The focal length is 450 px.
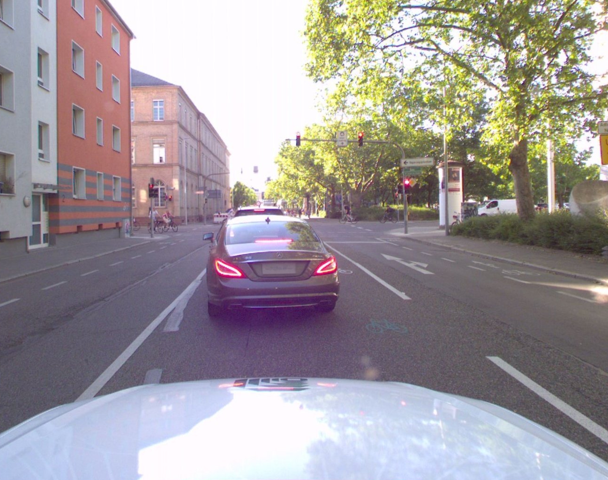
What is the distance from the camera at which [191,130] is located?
51.0 m

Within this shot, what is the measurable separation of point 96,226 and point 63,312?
15680mm

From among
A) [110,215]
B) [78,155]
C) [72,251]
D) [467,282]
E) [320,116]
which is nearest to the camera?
[467,282]

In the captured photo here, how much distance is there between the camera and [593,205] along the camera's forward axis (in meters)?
14.4

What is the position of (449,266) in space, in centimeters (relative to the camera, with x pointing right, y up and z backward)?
(370, -64, -1234)

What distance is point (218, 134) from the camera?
70.2m

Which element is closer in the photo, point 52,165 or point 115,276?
point 115,276

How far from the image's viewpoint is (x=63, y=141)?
58.2ft

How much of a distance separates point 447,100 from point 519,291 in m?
13.7

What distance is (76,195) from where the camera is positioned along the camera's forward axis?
1975 cm

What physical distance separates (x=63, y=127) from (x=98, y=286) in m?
11.4

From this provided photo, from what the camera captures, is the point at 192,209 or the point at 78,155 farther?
the point at 192,209

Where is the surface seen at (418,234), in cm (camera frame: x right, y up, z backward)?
(605, 36, -2555)

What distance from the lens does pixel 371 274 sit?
1062 centimetres

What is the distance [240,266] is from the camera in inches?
226

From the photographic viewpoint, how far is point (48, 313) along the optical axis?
695cm

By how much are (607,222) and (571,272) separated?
2.48 m

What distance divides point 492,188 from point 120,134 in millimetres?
44315

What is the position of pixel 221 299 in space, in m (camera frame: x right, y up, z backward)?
(-1.08, -0.72, -5.73)

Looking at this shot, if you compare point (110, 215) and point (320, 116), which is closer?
point (110, 215)

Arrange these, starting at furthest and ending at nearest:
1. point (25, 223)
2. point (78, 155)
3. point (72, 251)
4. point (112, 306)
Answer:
point (78, 155) > point (72, 251) > point (25, 223) > point (112, 306)

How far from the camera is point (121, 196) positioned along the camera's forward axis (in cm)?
2497

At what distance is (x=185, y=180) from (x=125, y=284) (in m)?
35.6
